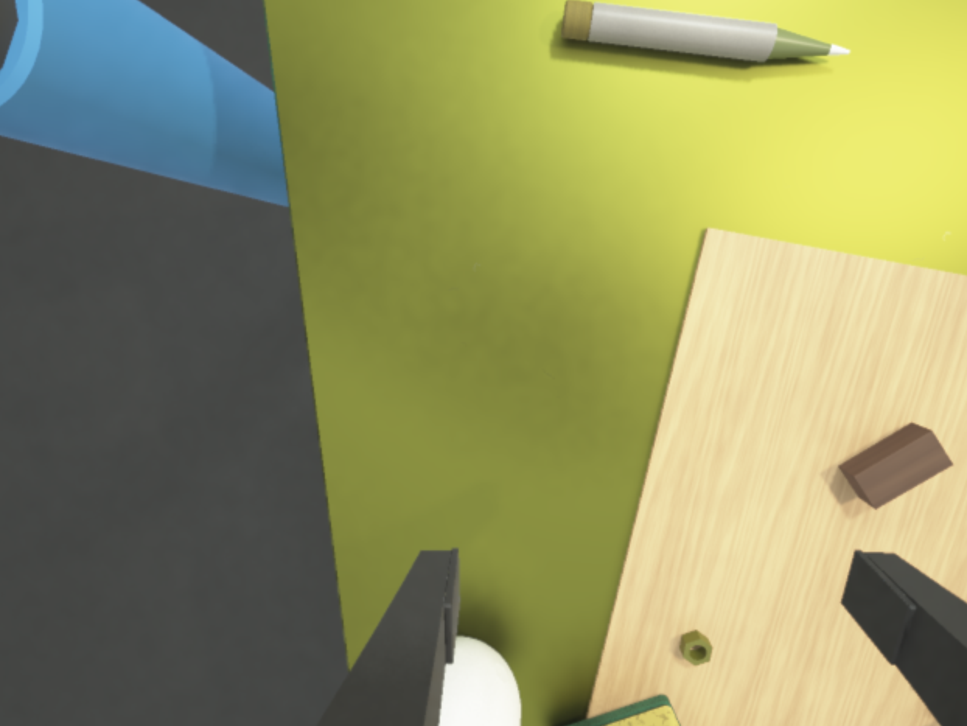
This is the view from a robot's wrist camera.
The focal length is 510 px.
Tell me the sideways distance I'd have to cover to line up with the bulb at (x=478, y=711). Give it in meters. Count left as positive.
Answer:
+0.045
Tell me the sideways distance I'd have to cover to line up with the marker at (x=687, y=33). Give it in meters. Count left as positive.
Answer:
-0.038
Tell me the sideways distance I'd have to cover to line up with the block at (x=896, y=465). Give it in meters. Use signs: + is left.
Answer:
-0.134
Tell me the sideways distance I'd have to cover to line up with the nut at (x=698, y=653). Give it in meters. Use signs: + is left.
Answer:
-0.060
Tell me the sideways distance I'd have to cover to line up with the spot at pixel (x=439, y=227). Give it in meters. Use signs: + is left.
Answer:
+0.062
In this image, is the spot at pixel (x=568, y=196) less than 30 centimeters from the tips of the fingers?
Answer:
yep
